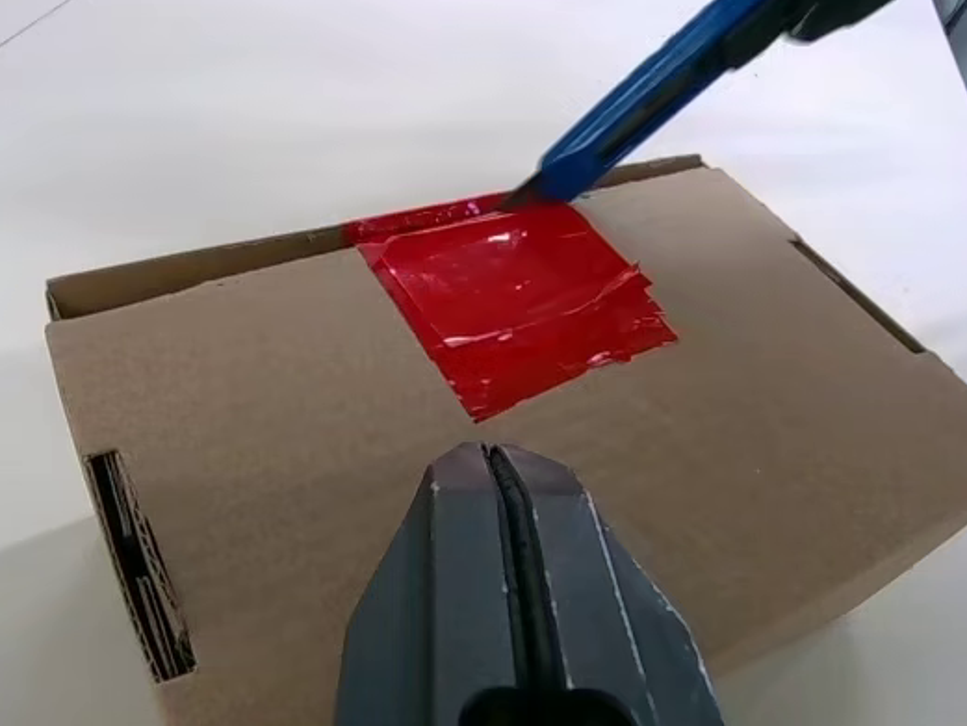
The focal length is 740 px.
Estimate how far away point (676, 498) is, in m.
0.12
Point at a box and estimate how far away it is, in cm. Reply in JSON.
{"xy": [782, 457], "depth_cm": 12.2}
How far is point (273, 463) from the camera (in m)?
0.11
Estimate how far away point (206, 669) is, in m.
0.09
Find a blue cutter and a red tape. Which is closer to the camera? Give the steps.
Blue cutter: at (745, 17), depth ≈ 16.2 cm
Red tape: at (518, 301), depth ≈ 13.7 cm
Compare the depths: 13.7 < 16.2
Closer: red tape
